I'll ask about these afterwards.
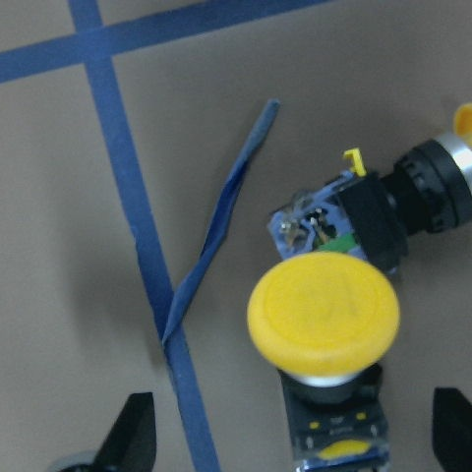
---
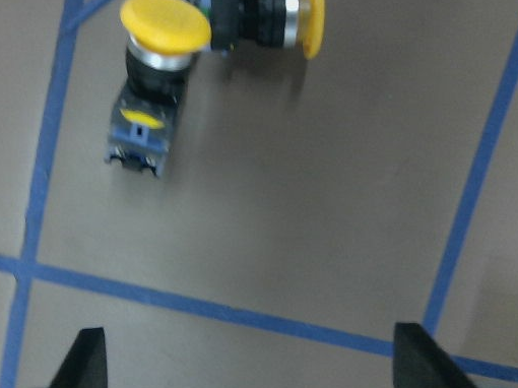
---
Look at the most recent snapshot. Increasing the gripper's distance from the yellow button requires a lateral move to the right.
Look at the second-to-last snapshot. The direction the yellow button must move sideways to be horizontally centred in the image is left.
